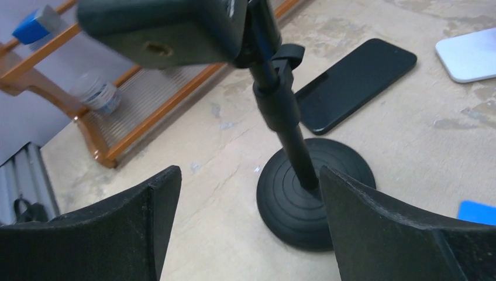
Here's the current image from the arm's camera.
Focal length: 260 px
Q1. Which direction, right or left, would the phone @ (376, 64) travel in this view if relocated farther from the gripper on the same side?
A1. right

Q2. Once the photo is flipped left to right, which side of the frame holds the white stand @ (465, 51), right or left?
A2. left

Q3. Which side edge of the image is the phone close to, left or right?
A3. right

